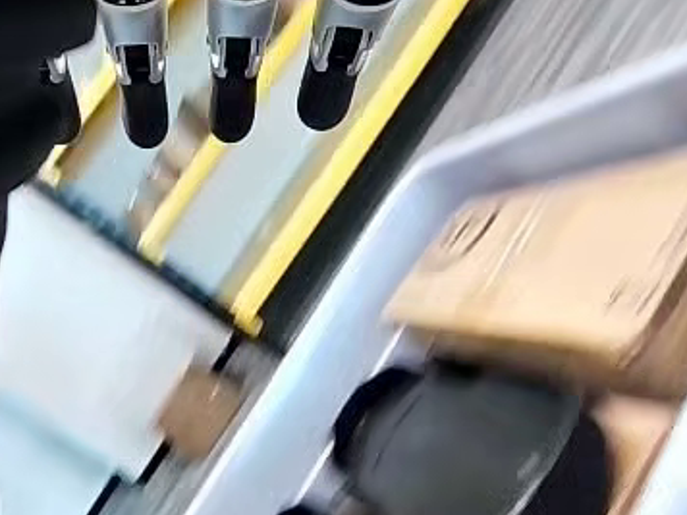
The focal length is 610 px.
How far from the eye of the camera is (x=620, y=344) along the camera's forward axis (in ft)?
1.151

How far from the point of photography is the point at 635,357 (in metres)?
0.347

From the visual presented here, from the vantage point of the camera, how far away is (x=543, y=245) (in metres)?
0.455

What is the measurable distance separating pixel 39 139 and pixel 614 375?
356mm

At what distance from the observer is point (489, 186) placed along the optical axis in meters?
0.553

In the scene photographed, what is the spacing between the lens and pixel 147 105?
6.68 inches

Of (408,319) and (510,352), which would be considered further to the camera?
(408,319)

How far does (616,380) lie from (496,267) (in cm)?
13.2

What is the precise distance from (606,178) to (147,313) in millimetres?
1206

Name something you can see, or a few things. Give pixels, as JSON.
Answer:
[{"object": "box", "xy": [662, 116]}]

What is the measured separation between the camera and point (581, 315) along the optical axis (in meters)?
0.385

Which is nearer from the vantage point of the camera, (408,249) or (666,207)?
(666,207)

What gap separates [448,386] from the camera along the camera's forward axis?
46.7 cm

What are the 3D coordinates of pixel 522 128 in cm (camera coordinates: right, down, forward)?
(13.1, -9.8, 50.0)

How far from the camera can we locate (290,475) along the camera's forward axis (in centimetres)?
51.3

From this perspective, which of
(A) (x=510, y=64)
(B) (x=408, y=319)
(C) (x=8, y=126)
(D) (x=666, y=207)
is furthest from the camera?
(A) (x=510, y=64)

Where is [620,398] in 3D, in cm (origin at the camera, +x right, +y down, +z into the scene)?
(14.5, 7.6, 37.3)

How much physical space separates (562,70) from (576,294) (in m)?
0.933
